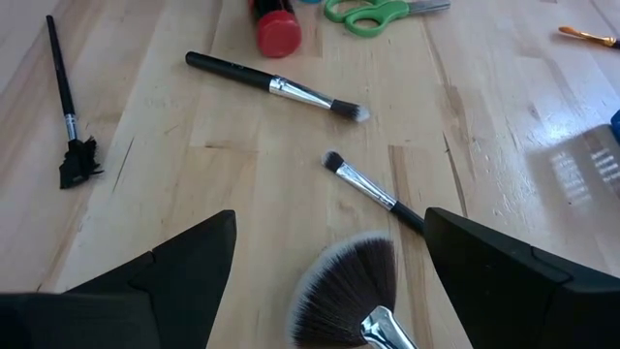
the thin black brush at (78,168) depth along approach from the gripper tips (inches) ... 2.7
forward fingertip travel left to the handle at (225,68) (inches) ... 5.5
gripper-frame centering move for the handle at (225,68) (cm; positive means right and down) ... (-7.0, -4.6)
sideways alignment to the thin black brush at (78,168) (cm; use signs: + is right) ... -13.9
